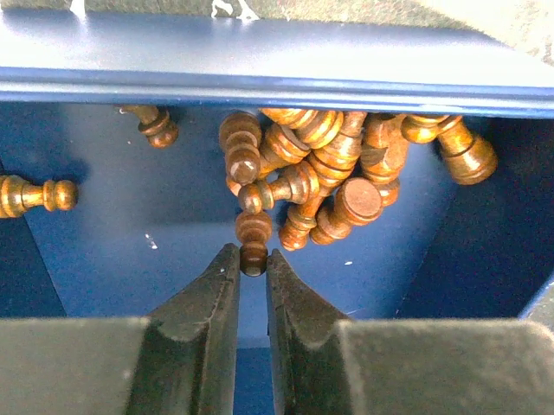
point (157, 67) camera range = 3 in.
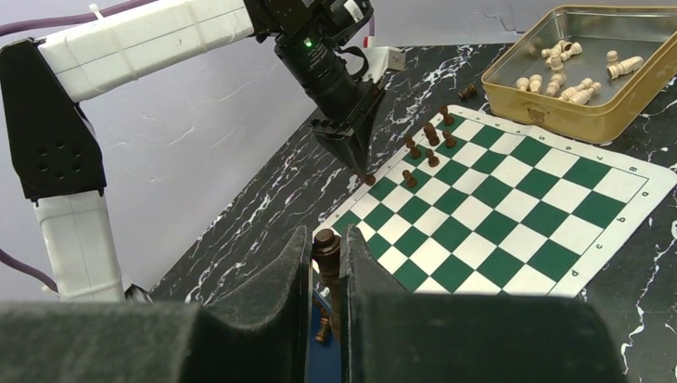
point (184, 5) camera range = 15 in.
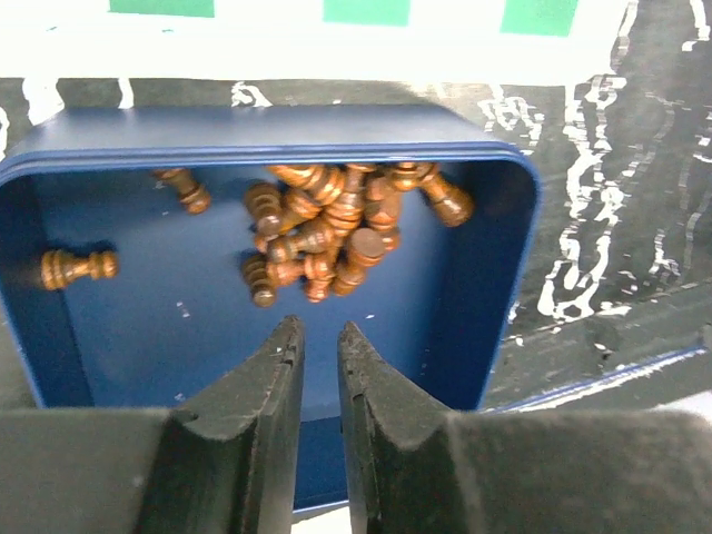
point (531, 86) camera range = 9 in.
